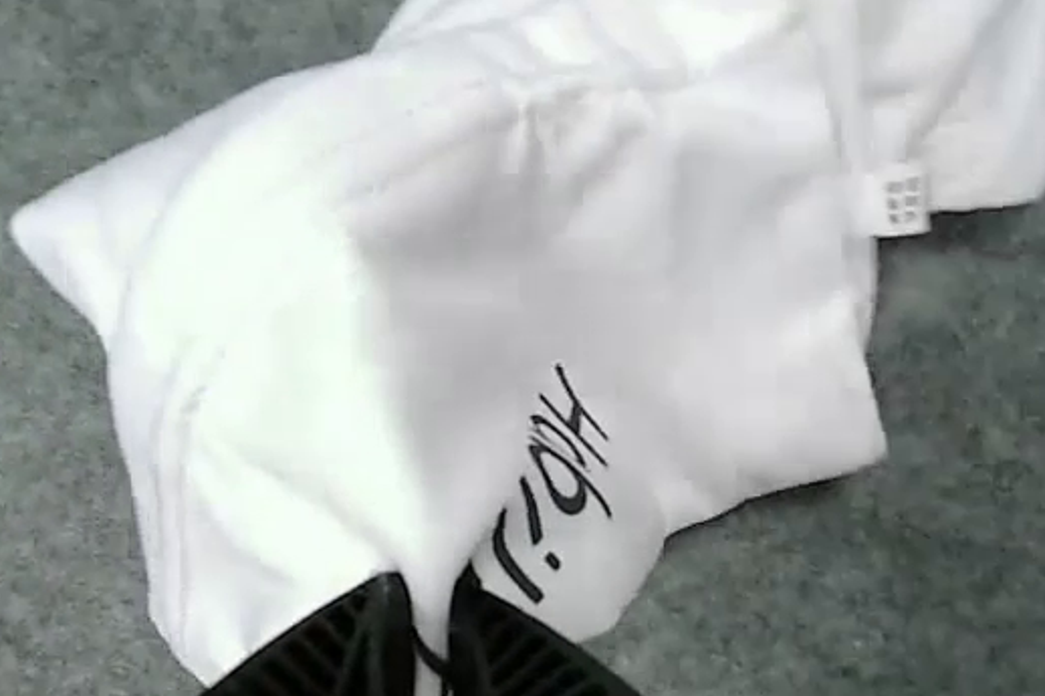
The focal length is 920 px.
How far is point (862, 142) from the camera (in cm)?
18.1
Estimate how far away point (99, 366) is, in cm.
20.6
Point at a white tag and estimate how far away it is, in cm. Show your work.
Location: (896, 192)
Edge pixels: (892, 166), (897, 235)
Span in pixels = √((897 − 892)² + (235 − 166)²) = 69 px
Physical span ≈ 1.3 cm
Distance = focal length × physical span ÷ span in pixels = 920 × 1.3 ÷ 69 = 17.3 cm
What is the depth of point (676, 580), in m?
0.217
